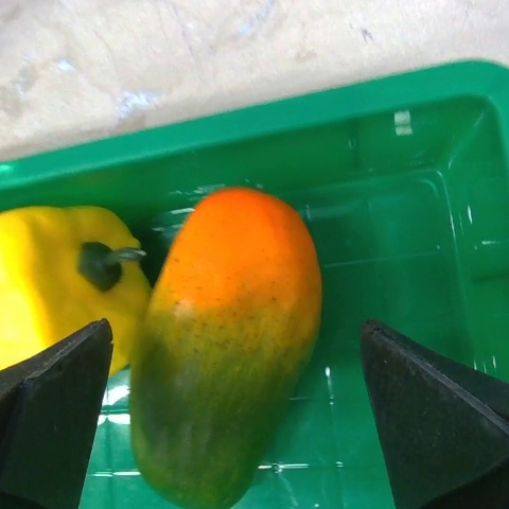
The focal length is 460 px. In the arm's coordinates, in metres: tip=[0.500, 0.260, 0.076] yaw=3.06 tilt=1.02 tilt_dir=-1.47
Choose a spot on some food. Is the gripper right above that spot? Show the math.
Food: pixel (222, 352)
Going straight down, the gripper lands at: (235, 342)
Offset right in the picture ~ -0.002 m
Offset up in the picture ~ -0.003 m
Picture right, in the arm's axes = (cos(yaw), sin(yaw)) = (cos(3.06), sin(3.06)) = (-0.997, 0.082)
Picture up, in the arm's axes = (-sin(yaw), cos(yaw)) = (-0.082, -0.997)
Move = offset right * picture right + offset up * picture up = -0.002 * (-0.997, 0.082) + (-0.003) * (-0.082, -0.997) = (0.002, 0.003) m
Target = tip + move = (0.500, 0.260) + (0.002, 0.003) = (0.502, 0.263) m
Length of the move = sqrt(0.002**2 + 0.003**2) = 0.004 m
Lined up (within 0.02 m)? 0.004 < 0.02, so yes
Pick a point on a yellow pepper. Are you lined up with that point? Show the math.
Yellow pepper: pixel (37, 273)
Going straight down, the gripper lands at: (235, 342)
Offset right in the picture ~ -0.064 m
Offset up in the picture ~ 0.023 m
Picture right, in the arm's axes = (cos(yaw), sin(yaw)) = (cos(3.06), sin(3.06)) = (-0.997, 0.082)
Picture up, in the arm's axes = (-sin(yaw), cos(yaw)) = (-0.082, -0.997)
Move = offset right * picture right + offset up * picture up = -0.064 * (-0.997, 0.082) + 0.023 * (-0.082, -0.997) = (0.062, -0.028) m
Target = tip + move = (0.500, 0.260) + (0.062, -0.028) = (0.562, 0.232) m
Length of the move = sqrt(0.062**2 + (-0.028)**2) = 0.068 m
Lined up (within 0.02 m)? 0.068 >= 0.02, so no
